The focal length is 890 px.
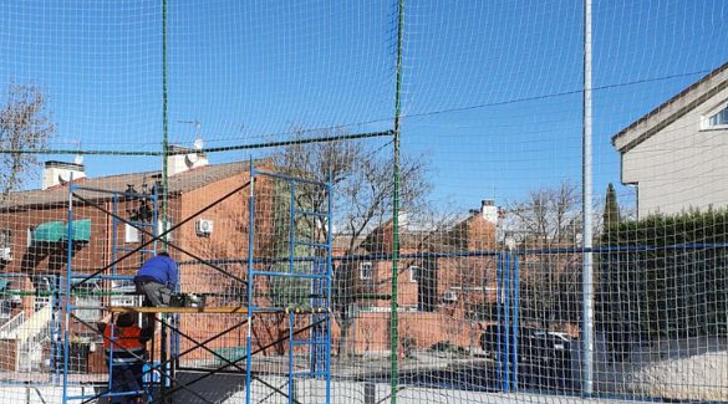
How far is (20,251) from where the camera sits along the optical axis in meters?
23.8

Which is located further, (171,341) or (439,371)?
(171,341)

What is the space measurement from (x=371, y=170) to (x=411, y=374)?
43.4ft

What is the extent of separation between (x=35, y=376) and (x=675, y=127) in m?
11.2

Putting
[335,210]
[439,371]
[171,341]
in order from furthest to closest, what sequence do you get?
[335,210] > [171,341] > [439,371]

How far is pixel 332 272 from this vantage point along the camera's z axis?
11.4 metres

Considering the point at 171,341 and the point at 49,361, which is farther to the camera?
the point at 49,361

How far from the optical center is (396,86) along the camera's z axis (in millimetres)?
9948

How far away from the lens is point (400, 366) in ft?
34.7

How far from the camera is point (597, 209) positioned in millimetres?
14954

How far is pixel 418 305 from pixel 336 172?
13143 mm

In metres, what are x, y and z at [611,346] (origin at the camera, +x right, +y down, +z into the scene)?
(2.86, 1.67, 10.23)

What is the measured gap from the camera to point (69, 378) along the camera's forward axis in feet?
48.7

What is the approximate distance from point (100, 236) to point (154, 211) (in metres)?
10.2

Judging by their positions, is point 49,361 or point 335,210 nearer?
point 49,361

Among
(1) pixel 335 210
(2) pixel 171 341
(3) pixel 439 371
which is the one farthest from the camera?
(1) pixel 335 210

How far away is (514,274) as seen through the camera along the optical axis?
9.25 m

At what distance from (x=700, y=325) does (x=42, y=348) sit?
37.2 ft

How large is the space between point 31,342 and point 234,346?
19.9ft

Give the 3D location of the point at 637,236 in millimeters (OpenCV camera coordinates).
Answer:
(4196, 535, 13615)

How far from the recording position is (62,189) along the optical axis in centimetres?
2616

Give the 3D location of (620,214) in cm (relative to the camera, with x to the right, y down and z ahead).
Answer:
(381, 19, 1321)

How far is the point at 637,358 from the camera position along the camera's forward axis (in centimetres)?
1053
